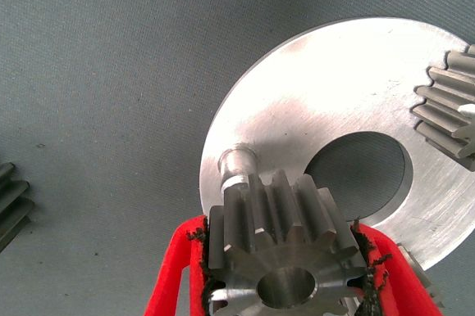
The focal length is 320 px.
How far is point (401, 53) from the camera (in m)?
0.120
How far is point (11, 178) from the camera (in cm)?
14.0
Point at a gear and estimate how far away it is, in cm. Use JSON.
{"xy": [285, 255], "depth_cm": 7.6}
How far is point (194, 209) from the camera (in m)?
0.153
